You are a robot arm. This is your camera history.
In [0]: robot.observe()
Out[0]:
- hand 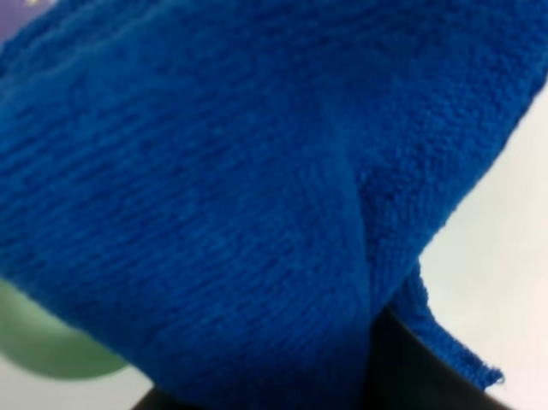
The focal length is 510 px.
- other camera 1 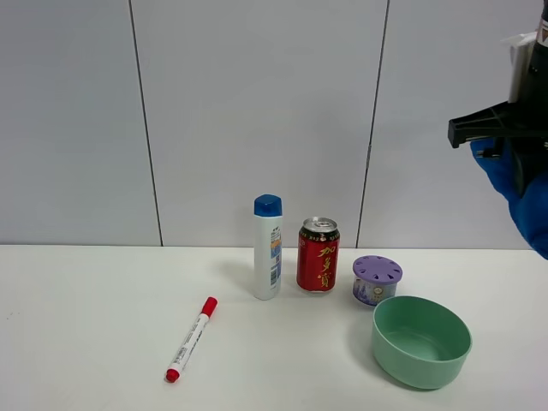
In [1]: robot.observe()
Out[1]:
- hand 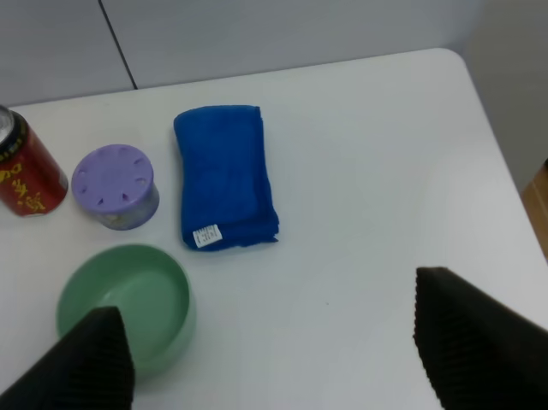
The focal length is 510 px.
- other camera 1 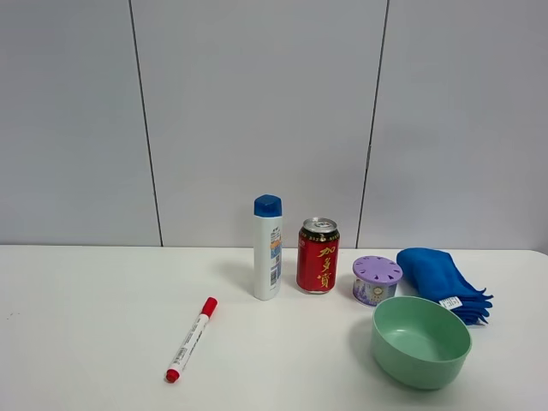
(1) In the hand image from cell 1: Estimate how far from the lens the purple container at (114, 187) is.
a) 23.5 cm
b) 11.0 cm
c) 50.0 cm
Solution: c)
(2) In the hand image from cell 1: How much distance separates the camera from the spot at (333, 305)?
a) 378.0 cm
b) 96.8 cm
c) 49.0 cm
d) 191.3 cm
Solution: c)
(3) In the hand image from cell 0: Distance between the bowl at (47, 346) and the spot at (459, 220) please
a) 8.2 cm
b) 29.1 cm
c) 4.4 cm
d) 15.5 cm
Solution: b)
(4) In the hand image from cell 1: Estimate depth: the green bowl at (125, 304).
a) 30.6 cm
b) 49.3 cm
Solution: b)
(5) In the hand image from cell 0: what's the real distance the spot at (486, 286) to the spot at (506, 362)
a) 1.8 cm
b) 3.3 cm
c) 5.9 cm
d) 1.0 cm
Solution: c)
